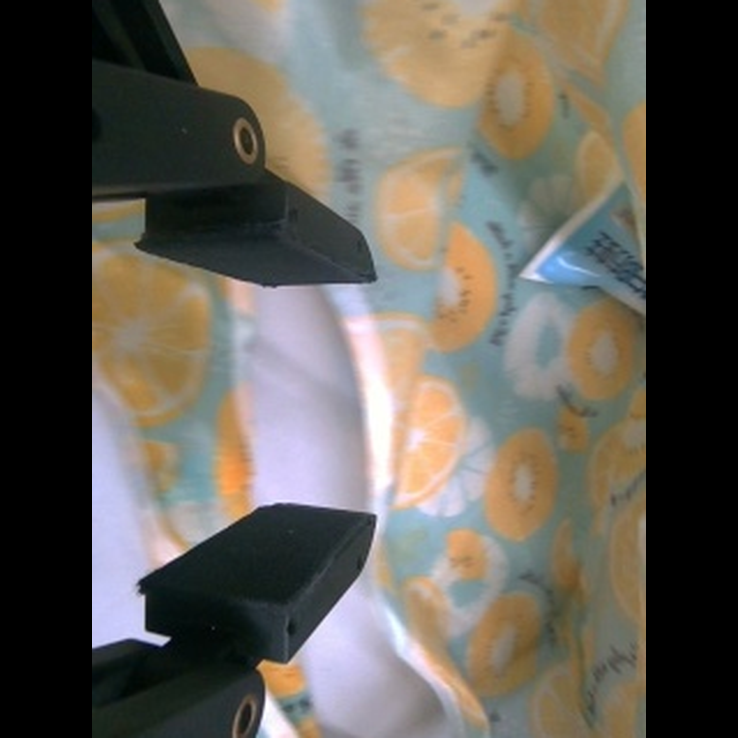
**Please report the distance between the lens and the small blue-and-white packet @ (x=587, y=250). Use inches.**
7.5 inches.

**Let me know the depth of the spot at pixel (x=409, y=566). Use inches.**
7.6 inches.

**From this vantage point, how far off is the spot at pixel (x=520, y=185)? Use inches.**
7.5 inches.

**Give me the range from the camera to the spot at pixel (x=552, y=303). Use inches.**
8.3 inches.

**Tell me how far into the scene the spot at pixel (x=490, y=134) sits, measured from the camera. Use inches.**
7.2 inches.

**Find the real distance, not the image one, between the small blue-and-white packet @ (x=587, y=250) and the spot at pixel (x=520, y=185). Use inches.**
1.4 inches.

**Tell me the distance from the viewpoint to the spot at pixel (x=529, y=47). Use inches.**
7.3 inches.

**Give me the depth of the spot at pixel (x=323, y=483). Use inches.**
6.8 inches.

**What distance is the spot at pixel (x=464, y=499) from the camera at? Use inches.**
8.0 inches.

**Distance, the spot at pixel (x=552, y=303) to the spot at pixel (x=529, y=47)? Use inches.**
3.9 inches.

